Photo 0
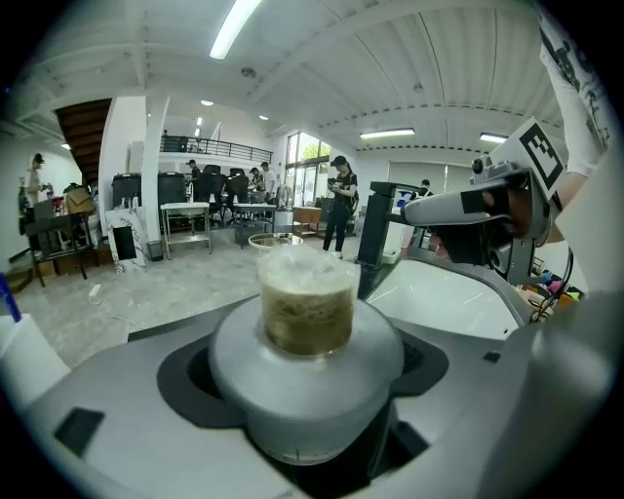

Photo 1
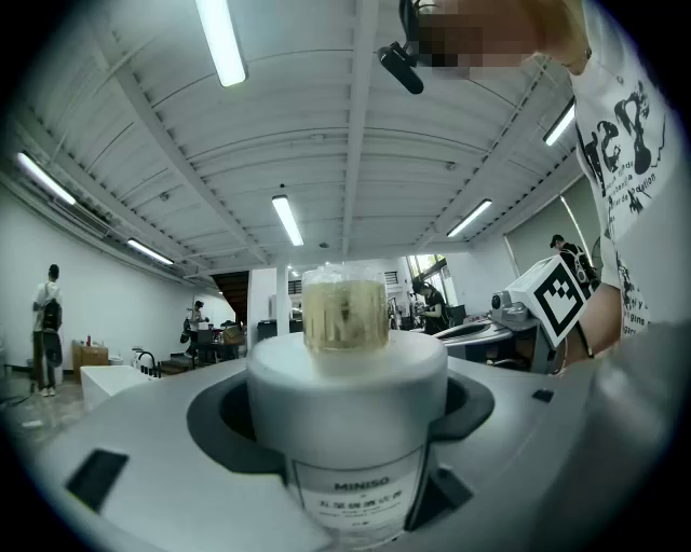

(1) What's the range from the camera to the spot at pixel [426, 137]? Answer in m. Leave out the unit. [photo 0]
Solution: 2.85
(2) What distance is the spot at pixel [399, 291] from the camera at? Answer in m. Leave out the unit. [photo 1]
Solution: 6.16
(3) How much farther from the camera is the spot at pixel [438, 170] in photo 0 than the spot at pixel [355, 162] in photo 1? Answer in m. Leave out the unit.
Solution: 1.80
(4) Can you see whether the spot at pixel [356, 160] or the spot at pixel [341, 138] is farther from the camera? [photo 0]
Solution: spot at pixel [356, 160]
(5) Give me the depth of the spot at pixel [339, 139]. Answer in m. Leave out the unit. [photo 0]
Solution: 4.22
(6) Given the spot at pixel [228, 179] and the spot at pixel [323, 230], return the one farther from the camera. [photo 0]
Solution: spot at pixel [323, 230]
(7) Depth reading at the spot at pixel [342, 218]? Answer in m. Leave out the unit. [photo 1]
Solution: 3.04
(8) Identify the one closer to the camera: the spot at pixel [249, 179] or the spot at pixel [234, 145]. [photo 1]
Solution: spot at pixel [234, 145]
